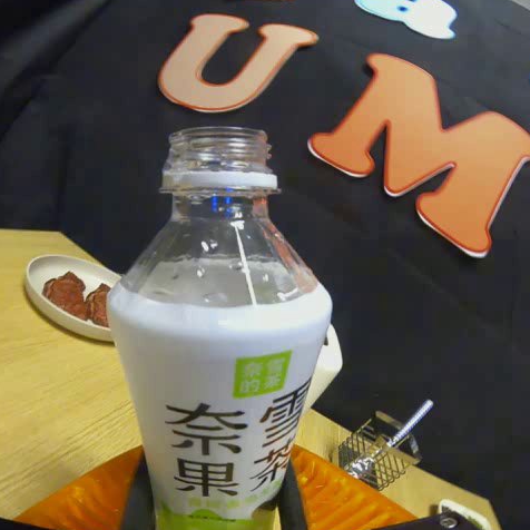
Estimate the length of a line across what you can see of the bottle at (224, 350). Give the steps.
Physical size ≈ 4.9 cm
Edges: (124, 371), (327, 329)
Size in the image = √((327 − 124)² + (371 − 329)²) = 207 px
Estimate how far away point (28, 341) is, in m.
0.33
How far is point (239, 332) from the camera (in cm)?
7.2
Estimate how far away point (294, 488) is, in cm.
10.4
